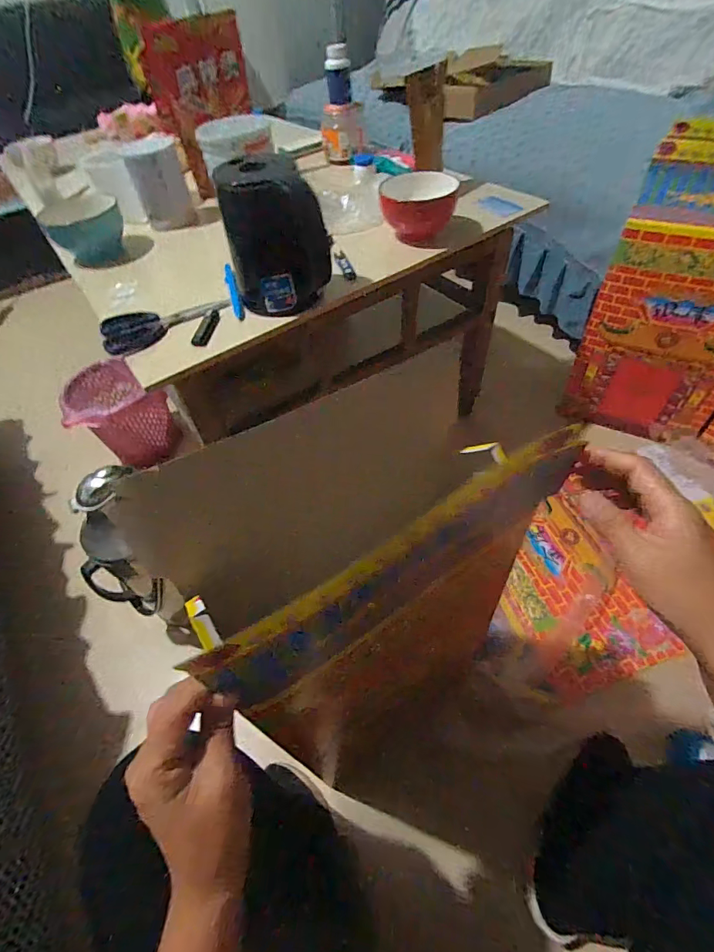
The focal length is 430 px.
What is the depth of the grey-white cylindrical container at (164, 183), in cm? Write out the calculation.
Edges: (145, 138), (173, 229)
Real size ≈ 19.3 cm
Size in pixels = √((173 − 145)² + (229 − 138)²) = 95 px
Depth = focal length × real size / size in pixels = 430 × 19.3 / 95 = 87.4 cm
